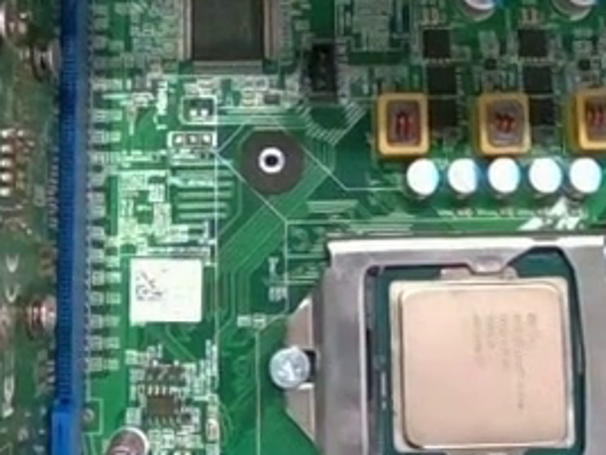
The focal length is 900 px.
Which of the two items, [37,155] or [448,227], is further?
[448,227]

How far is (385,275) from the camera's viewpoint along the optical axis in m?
0.164

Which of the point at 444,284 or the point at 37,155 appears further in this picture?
the point at 444,284

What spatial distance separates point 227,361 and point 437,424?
0.130 feet

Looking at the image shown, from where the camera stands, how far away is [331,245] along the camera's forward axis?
16.5 centimetres

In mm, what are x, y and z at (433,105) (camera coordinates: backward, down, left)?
(-167, -23, -25)

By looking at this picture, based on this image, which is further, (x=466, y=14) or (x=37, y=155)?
(x=466, y=14)

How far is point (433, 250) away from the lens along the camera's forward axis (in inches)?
6.45

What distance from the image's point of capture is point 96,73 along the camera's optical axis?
0.168 meters

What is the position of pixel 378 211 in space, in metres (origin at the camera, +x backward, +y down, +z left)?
(-0.168, -0.003, -0.014)

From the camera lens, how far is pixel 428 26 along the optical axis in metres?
0.169

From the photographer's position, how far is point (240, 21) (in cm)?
16.8

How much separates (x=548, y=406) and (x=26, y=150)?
10.0 centimetres

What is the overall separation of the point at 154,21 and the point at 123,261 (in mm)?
46

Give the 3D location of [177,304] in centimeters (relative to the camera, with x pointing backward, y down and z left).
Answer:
(-16.8, 1.4, 2.3)

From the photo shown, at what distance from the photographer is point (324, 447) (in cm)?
16.6

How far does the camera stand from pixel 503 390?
162 mm

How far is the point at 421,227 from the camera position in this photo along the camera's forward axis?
16.8cm

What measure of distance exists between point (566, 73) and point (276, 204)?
61mm

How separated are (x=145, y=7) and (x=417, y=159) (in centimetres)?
5.9

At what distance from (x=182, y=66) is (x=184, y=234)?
0.032 metres
